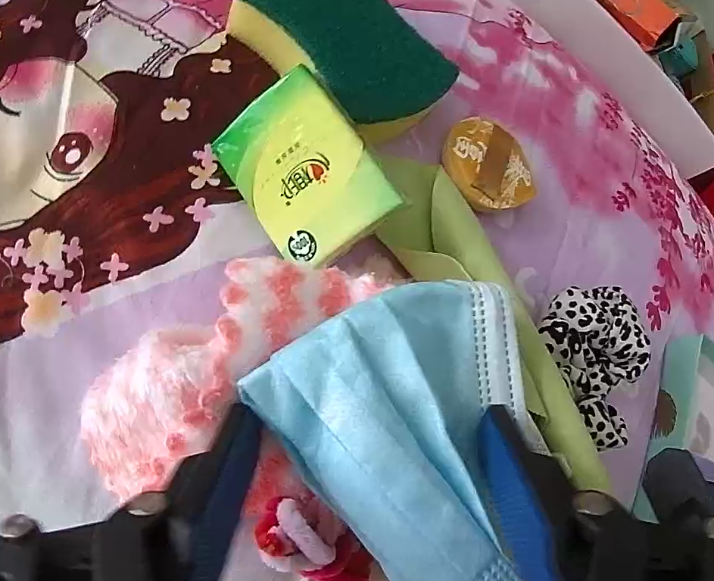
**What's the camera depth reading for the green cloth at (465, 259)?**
It's roughly 17.7 cm from the lens.

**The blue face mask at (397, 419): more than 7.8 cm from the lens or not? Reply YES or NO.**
YES.

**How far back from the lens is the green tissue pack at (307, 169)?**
Maybe 15.3 cm.

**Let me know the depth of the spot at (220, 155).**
That's 16.4 cm.

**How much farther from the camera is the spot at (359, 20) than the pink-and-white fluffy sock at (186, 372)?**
7.3 cm.

